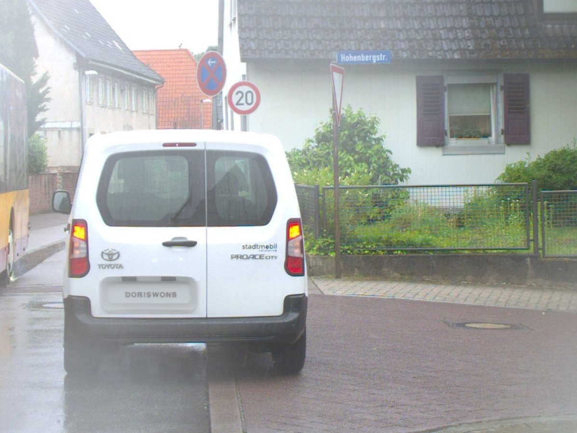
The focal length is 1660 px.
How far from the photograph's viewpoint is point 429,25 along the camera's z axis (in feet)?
99.5

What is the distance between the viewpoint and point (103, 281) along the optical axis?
37.9 ft

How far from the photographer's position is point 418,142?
29.9 metres

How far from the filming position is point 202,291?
11.6 metres

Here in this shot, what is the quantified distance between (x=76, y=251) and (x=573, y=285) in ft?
28.7

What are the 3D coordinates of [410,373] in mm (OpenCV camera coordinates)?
(933, 1191, 12724)

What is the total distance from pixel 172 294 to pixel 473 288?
8.46 meters

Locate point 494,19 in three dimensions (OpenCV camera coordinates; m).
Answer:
(3.75, -3.57, 30.38)

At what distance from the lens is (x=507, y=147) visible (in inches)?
1182

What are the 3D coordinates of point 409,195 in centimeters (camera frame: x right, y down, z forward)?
(207, -35, 2844)

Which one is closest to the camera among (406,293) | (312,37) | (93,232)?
(93,232)

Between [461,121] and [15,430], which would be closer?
[15,430]

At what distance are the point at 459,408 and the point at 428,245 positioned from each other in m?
9.20

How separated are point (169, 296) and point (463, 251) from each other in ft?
29.6

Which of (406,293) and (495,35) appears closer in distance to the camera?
(406,293)

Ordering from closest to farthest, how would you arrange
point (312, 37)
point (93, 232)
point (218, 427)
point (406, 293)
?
point (218, 427) < point (93, 232) < point (406, 293) < point (312, 37)

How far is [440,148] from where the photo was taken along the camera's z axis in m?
29.9

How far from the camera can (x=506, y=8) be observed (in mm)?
30634

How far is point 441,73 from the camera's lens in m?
29.9

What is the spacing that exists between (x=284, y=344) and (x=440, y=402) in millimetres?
1153

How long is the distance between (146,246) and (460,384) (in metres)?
2.61

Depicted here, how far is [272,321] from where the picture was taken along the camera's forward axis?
38.3ft

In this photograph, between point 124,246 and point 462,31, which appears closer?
point 124,246
